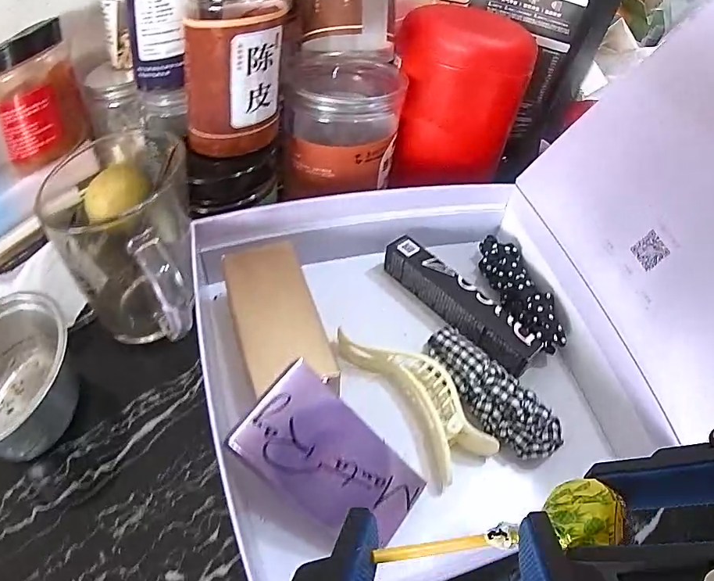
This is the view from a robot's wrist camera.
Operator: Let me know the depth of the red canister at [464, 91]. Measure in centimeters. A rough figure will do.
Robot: 31 centimeters
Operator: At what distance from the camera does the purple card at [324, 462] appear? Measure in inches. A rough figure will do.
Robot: 8 inches
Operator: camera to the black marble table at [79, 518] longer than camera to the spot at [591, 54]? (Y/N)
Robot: N
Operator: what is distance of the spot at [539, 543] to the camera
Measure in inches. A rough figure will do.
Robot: 4 inches
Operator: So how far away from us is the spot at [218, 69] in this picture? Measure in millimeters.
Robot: 241 millimeters
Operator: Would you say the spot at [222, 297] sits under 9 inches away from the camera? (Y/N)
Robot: N
